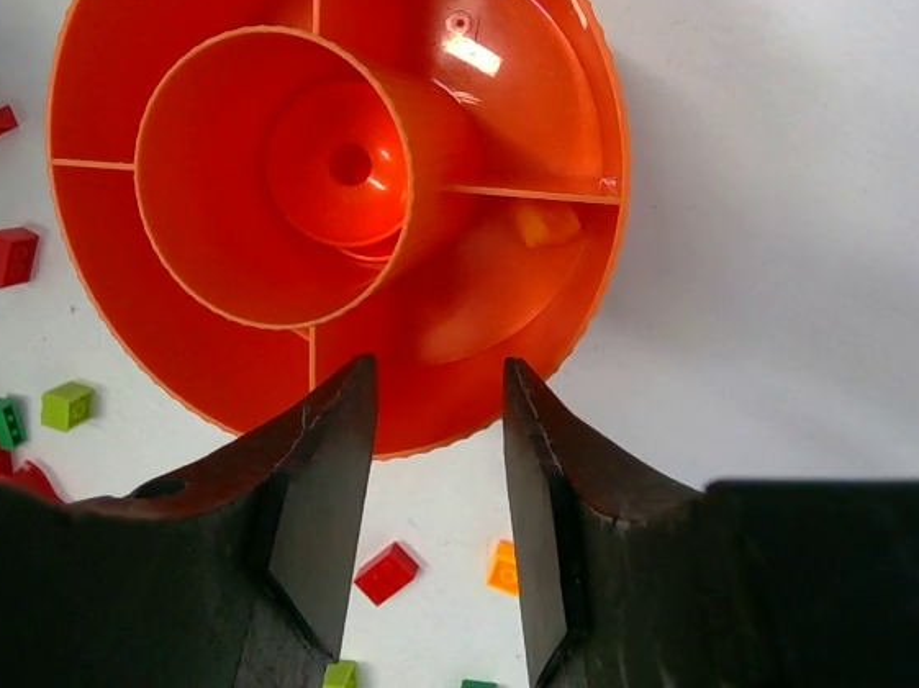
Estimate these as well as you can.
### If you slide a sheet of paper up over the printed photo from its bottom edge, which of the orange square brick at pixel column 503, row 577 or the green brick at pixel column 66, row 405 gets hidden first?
the orange square brick

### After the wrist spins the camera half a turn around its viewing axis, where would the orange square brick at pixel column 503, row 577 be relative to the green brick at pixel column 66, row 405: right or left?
left

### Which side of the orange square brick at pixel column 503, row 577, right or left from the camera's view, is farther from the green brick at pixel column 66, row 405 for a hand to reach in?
right

